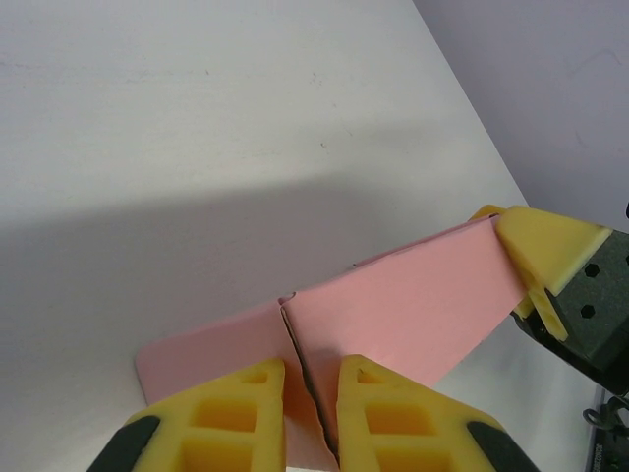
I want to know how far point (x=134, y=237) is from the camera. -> approx. 17.0 cm
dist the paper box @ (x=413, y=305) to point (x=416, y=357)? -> approx. 1.5 cm
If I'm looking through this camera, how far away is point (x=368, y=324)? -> approx. 10.1 cm
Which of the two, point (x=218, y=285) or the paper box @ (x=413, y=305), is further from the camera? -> point (x=218, y=285)
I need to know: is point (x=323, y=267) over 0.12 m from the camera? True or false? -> true
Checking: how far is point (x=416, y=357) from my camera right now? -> approx. 10.8 cm
